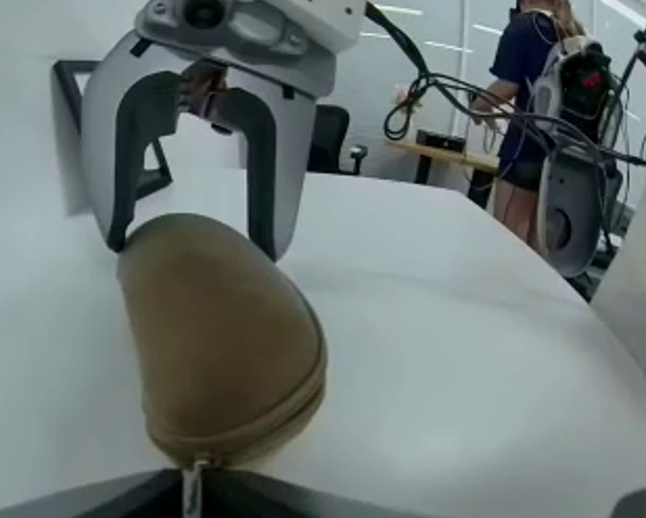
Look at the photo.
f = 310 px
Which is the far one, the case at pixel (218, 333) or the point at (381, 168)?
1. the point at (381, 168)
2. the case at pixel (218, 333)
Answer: 1.
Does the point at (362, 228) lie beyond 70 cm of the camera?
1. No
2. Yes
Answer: 1.
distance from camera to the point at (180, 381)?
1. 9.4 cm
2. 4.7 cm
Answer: 1.
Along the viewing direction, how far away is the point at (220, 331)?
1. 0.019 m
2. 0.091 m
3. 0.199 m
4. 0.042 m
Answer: 2.
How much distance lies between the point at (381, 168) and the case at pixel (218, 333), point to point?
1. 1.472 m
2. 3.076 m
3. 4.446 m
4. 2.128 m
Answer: 4.
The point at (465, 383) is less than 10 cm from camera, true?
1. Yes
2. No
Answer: 2.
